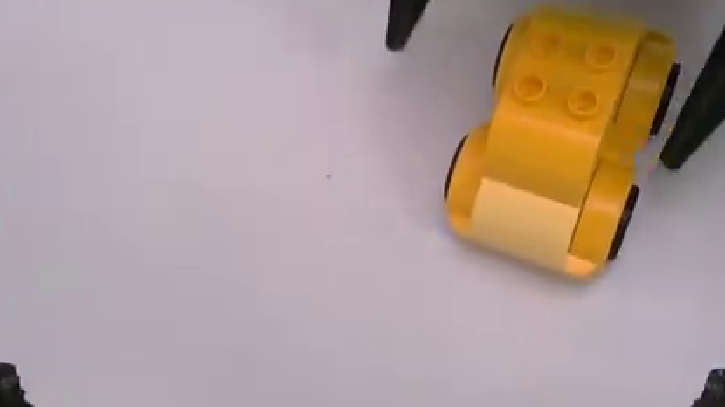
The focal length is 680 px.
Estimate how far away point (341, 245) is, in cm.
26.1
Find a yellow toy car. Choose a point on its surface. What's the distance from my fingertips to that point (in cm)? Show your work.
Where the fingertips would meet: pixel (359, 406), depth ≈ 9.5 cm
Yellow toy car: pixel (540, 182), depth ≈ 20.8 cm
Ahead = object depth - fingertip depth = 20.8 - 9.5 = 11.3 cm
Right of the fingertips ≈ 5.6 cm
Down from the fingertips ≈ -2.7 cm
Distance = √(ahead² + right² + down²) = √(11.3² + 5.6² + (-2.7)²) = 12.9 cm
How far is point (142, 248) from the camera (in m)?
0.281
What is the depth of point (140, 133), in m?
0.302
